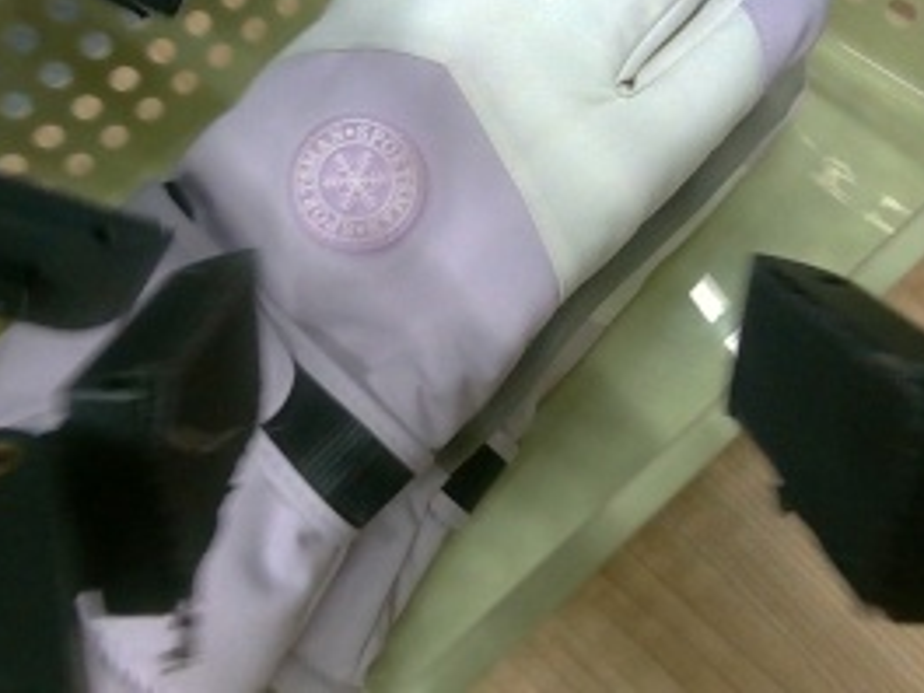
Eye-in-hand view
Pushing the round snowflake badge in a straight line until it touches the glove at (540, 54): which way does the round snowflake badge travel in the camera's view, right or left? -> right
Suppose the wrist-camera picture is spun 180 degrees. Of the glove or the round snowflake badge, which ends up closer to the image's bottom? -> the glove
To separate the glove from the round snowflake badge by inserting the gripper between them, on which side of the round snowflake badge does it enter in the image, left or right? -> right
To crop the round snowflake badge out of the photo while keeping the glove, which edge should you trim from: bottom or top? -> bottom
